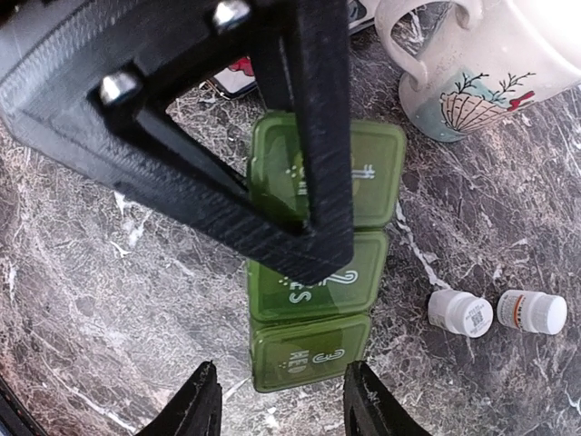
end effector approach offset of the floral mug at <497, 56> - 80 mm
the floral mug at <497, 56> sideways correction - right by 109 mm
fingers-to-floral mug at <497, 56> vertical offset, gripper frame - up by 111 mm
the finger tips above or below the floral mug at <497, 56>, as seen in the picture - below
